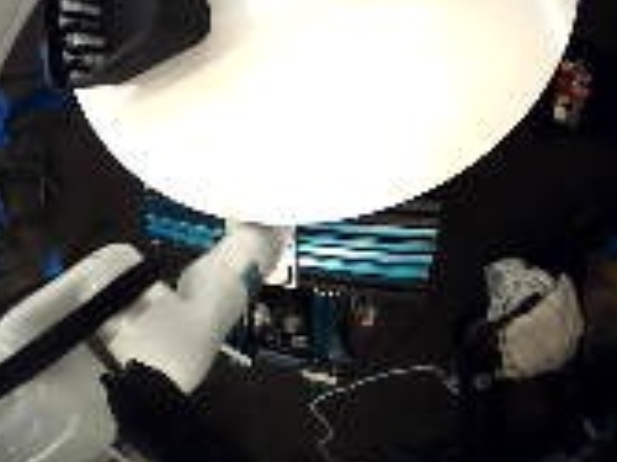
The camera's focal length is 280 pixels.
dist the surface at x=375, y=86 to the round white table near x=326, y=112, in meters? 0.072 m
Say which is more distant from the camera: the surface at x=430, y=345 or the round white table near x=326, y=112. the surface at x=430, y=345
Please compute the straight-line distance between the surface at x=411, y=242 and the surface at x=471, y=282. (Unit: meters) 0.889 m
How far are the surface at x=378, y=238 and the surface at x=430, y=345 from each other, in meters? 1.134 m
Is it the surface at x=323, y=38 or the surface at x=411, y=242 that's closer to the camera? the surface at x=323, y=38
Pick the nearer of the surface at x=459, y=201 and the surface at x=378, y=238. the surface at x=378, y=238
